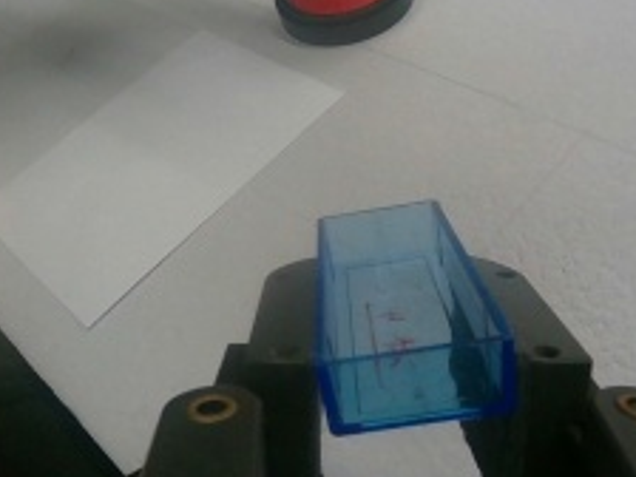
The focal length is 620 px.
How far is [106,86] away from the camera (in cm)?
32.4

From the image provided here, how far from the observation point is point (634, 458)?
0.059 metres

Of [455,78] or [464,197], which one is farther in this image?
[455,78]

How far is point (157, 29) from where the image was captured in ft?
1.131

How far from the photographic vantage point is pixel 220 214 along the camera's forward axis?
251 mm

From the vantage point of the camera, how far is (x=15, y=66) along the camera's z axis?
0.355 metres

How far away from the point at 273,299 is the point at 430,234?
0.116 ft

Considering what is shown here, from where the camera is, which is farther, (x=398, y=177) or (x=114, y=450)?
(x=398, y=177)

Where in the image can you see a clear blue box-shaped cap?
(413, 319)

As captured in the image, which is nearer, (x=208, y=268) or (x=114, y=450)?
(x=114, y=450)

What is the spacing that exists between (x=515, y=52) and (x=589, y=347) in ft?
0.467

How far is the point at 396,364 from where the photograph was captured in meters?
0.076

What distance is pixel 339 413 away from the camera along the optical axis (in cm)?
7.7

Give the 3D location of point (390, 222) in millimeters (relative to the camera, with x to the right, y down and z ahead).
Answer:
(15, -3, 124)

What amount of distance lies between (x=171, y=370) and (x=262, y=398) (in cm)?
14.6

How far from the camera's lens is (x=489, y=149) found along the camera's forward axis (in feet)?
0.785

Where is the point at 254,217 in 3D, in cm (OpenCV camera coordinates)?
(-2.5, -0.8, 24.6)

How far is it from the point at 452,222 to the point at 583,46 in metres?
0.106
